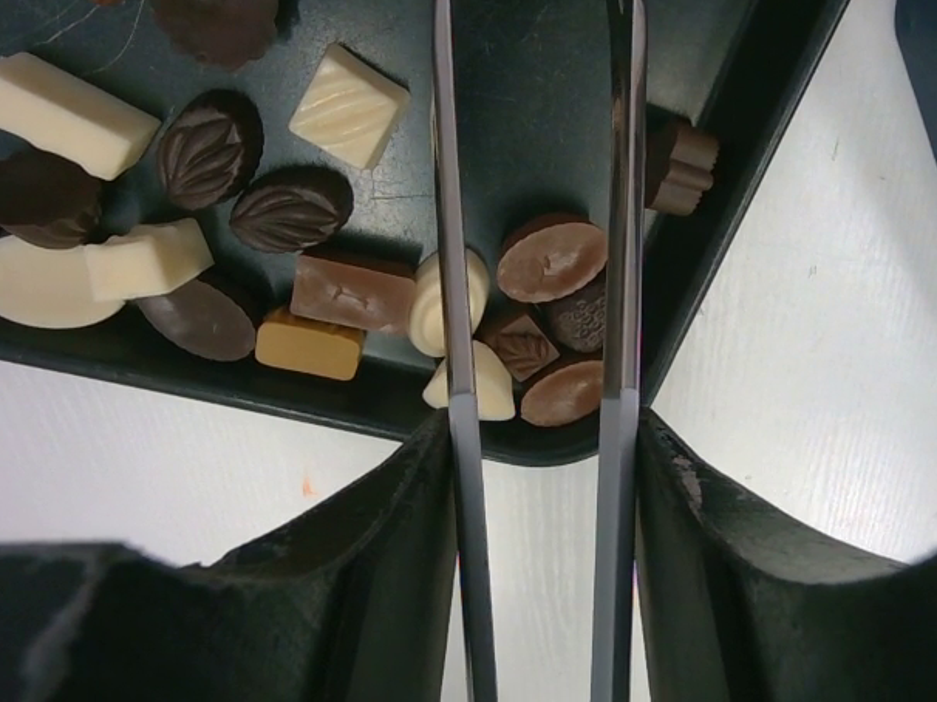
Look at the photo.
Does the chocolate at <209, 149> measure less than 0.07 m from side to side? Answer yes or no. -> Yes
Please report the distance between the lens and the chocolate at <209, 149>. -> Approximately 0.184 m
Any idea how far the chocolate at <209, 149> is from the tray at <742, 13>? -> Approximately 0.157 m
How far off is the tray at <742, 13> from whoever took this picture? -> Approximately 0.195 m
